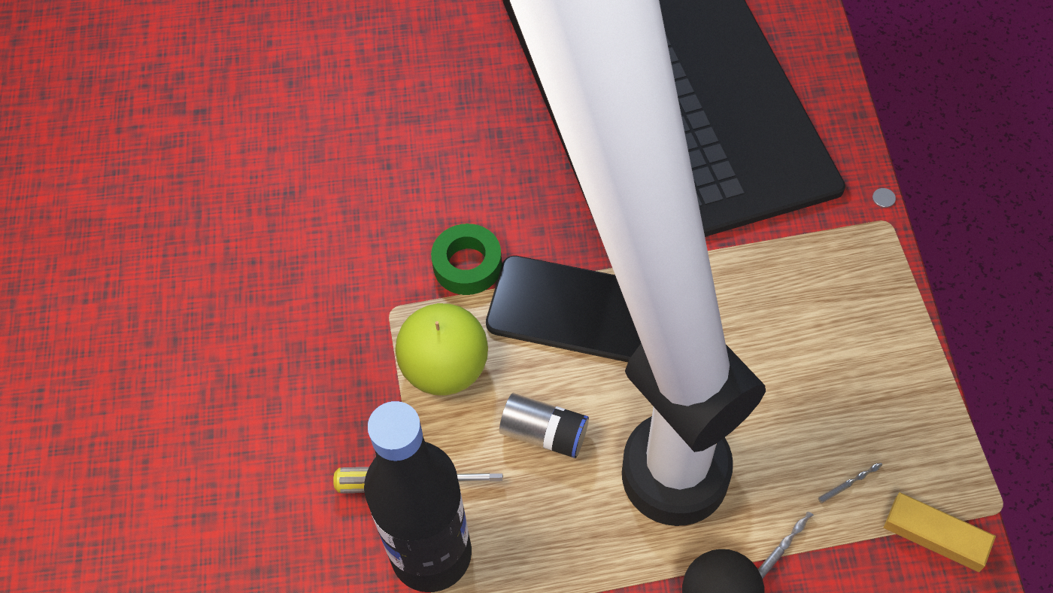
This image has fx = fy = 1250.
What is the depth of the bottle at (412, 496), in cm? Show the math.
True size: about 5.8 cm
Edges: (368, 506), (459, 487)
Size in the image = sqrt((459 - 368)^2 + (506 - 487)^2) = 93 px
Distance = focal length * true size / size in the image = 1250 * 5.8 / 93 = 78.0 cm
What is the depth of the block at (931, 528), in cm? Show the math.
True size: about 7.3 cm
Edges: (890, 510), (988, 554)
Size in the image = sqrt((988 - 890)^2 + (554 - 510)^2) = 107 px
Distance = focal length * true size / size in the image = 1250 * 7.3 / 107 = 85.3 cm
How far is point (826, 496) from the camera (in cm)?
92.4
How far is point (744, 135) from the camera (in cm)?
108.1
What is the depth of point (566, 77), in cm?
41.4
